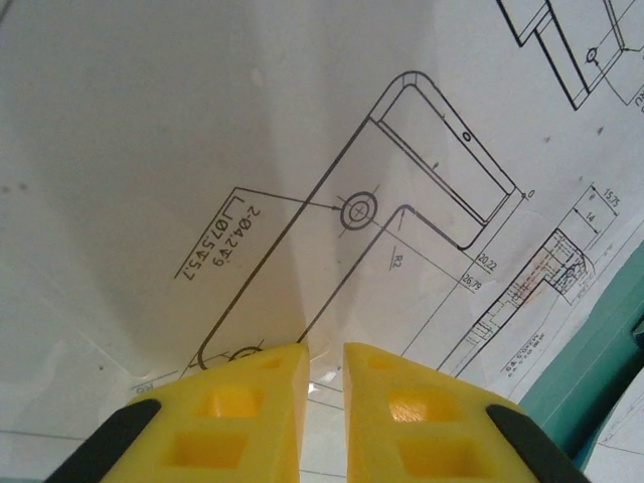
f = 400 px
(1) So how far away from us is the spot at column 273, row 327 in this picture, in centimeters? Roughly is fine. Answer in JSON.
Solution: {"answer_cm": 9}
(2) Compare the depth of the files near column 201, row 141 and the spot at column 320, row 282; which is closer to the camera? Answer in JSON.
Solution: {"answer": "files near column 201, row 141"}
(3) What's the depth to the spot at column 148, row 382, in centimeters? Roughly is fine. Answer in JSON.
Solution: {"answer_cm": 8}
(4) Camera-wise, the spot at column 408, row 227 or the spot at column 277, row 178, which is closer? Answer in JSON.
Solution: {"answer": "spot at column 277, row 178"}
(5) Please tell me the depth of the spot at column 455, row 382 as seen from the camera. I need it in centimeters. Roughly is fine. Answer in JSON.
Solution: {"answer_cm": 7}
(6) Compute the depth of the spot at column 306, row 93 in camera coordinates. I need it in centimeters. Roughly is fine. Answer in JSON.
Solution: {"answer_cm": 6}
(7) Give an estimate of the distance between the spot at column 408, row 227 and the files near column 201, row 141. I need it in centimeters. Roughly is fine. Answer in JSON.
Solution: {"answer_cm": 5}
